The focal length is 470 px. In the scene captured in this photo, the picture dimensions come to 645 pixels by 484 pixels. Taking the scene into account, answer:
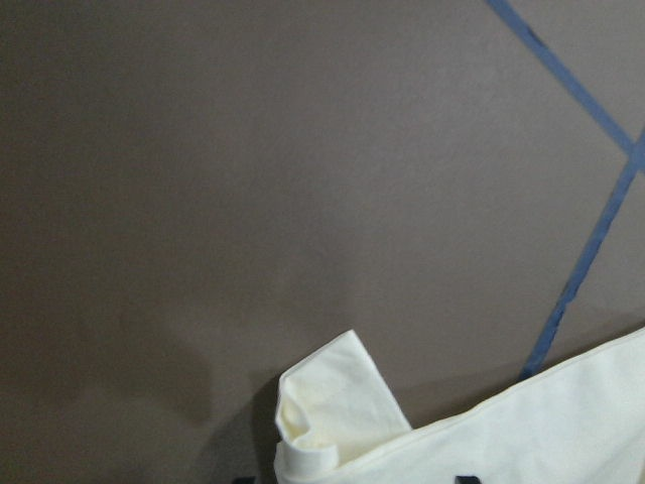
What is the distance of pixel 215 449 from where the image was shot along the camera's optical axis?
17.3cm

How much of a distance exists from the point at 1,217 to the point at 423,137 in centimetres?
16.0

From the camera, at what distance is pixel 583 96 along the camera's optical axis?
9.18 inches

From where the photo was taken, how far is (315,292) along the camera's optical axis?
185 millimetres

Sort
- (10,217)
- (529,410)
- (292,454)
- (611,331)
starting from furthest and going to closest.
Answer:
(611,331), (529,410), (292,454), (10,217)

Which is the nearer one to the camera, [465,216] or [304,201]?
[304,201]

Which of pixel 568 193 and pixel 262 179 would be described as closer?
pixel 262 179

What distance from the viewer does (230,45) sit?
0.17m

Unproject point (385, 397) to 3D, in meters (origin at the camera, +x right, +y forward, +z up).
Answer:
(0.026, 0.193, -0.063)

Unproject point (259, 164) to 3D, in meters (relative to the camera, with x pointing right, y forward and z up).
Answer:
(-0.024, 0.177, 0.030)

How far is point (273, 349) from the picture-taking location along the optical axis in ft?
0.59

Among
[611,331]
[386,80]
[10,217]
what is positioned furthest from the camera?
[611,331]

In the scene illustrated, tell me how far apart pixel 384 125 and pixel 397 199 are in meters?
0.03

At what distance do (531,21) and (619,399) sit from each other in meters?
0.19

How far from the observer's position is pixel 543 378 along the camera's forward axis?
0.22m

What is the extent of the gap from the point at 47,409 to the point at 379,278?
129 millimetres

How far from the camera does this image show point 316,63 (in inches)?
7.29

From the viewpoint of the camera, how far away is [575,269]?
0.23 meters

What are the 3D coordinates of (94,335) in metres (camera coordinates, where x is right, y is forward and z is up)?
(-0.078, 0.160, -0.031)

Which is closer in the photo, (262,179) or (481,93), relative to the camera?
(262,179)

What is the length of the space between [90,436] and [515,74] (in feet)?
0.76

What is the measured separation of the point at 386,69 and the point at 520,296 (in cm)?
12.1

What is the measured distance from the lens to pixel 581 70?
0.756ft
